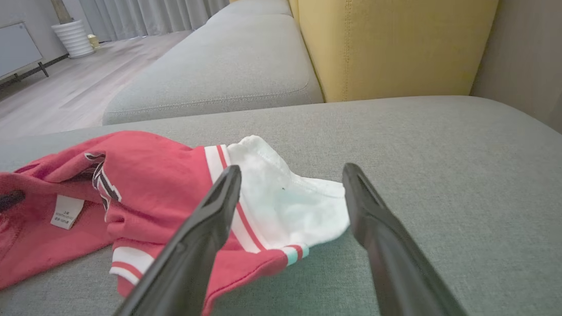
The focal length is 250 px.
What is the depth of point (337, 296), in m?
0.18
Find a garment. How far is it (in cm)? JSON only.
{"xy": [141, 176], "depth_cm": 17.6}
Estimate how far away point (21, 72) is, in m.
2.35
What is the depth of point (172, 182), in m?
0.18
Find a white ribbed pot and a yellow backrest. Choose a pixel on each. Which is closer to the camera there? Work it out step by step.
White ribbed pot: pixel (70, 32), depth ~ 270.5 cm
Yellow backrest: pixel (393, 5), depth ~ 43.4 cm
Depths: 43.4 < 270.5
Closer: yellow backrest
